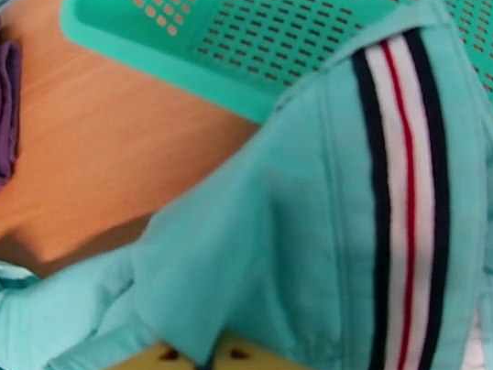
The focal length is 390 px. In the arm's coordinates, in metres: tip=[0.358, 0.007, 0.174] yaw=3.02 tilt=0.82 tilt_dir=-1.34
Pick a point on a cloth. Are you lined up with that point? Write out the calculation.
Cloth: pixel (364, 233)
Spot straight below the gripper: (295, 295)
Offset right in the picture ≈ 0.039 m
Offset up in the picture ≈ 0.029 m
Picture right, in the arm's axes = (cos(yaw), sin(yaw)) = (cos(3.02), sin(3.02)) = (-0.993, 0.121)
Picture up, in the arm's axes = (-sin(yaw), cos(yaw)) = (-0.121, -0.993)
Move = offset right × picture right + offset up × picture up = 0.039 × (-0.993, 0.121) + 0.029 × (-0.121, -0.993) = (-0.042, -0.024) m
Goal = tip + move = (0.358, 0.007) + (-0.042, -0.024) = (0.316, -0.017) m
Length of the move = √((-0.042)² + (-0.024)²) = 0.048 m
Lined up (within 0.02 m)? 0.048 ≥ 0.02, so no
